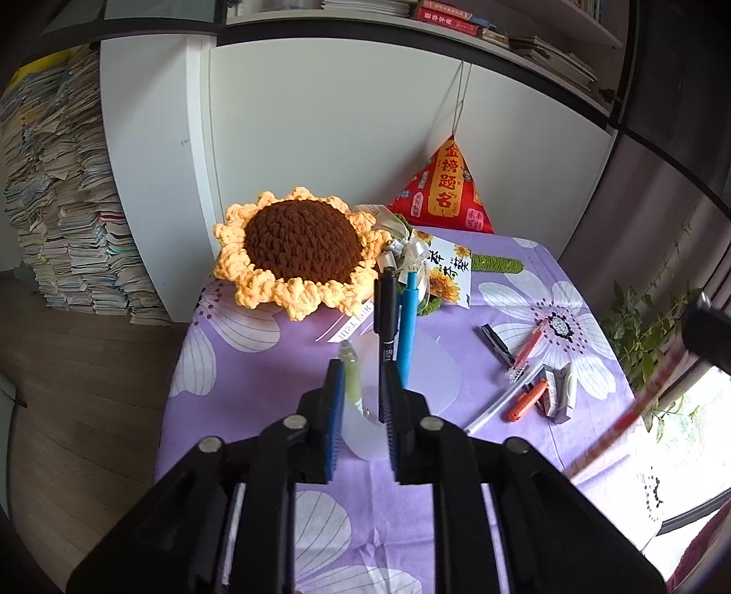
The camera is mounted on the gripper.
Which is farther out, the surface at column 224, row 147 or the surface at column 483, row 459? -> My answer is the surface at column 224, row 147.
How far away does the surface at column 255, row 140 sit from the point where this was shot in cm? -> The depth is 48.1 cm.
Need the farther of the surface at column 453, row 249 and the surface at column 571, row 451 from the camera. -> It's the surface at column 453, row 249.
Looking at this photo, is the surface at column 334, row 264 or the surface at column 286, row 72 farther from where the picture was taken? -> My answer is the surface at column 286, row 72.
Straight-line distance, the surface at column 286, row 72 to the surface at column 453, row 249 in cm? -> It's about 45.0 cm.
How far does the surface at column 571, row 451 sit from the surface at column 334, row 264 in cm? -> Best guess: 33.1 cm.
